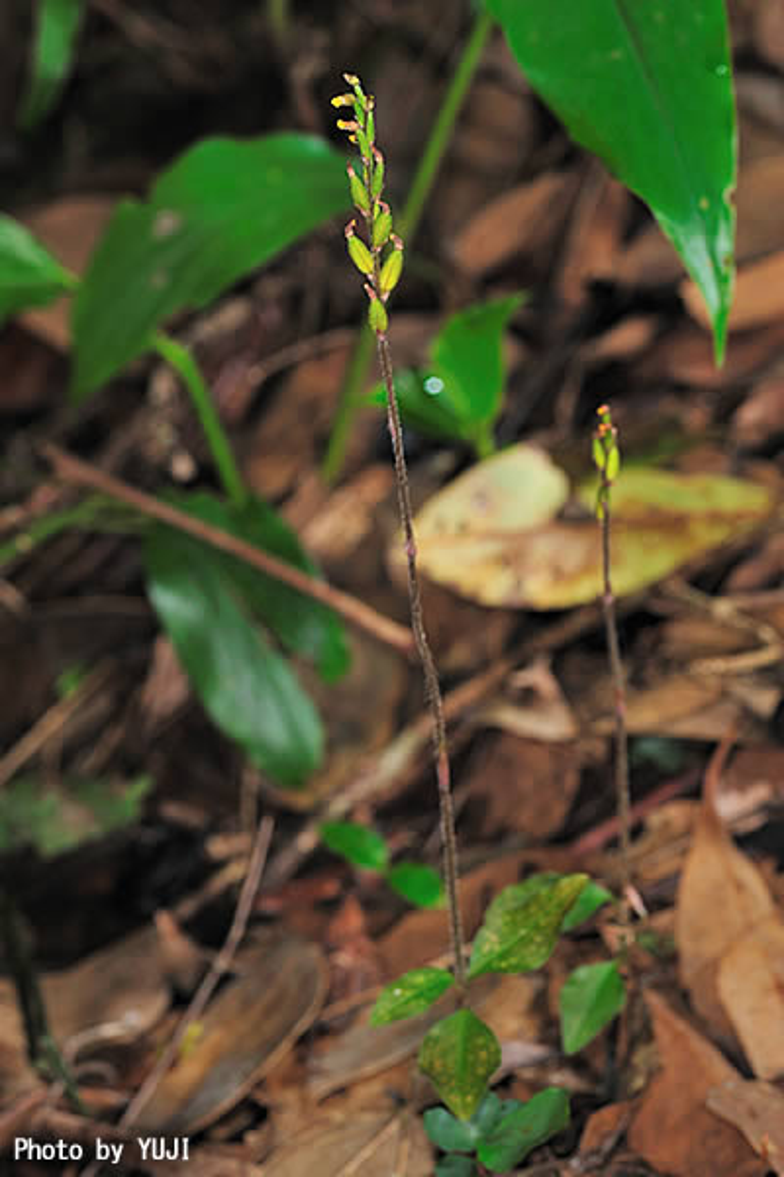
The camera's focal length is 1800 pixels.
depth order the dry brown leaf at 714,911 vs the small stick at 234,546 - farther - the small stick
